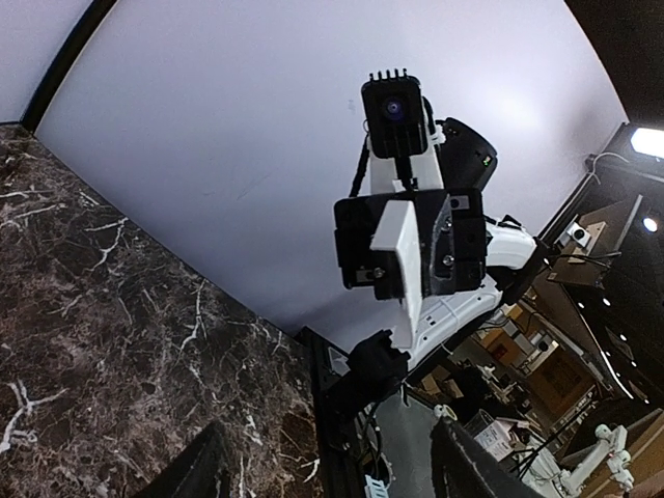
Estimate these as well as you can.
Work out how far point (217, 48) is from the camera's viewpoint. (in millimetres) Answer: The depth is 541 millimetres.
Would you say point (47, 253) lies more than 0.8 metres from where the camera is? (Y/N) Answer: N
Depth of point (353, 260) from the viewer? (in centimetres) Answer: The depth is 24.5 centimetres.
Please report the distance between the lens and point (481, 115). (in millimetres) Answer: Its depth is about 618 millimetres.
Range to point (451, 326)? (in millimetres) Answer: Maybe 511 millimetres.
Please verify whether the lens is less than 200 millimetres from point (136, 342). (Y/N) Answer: N
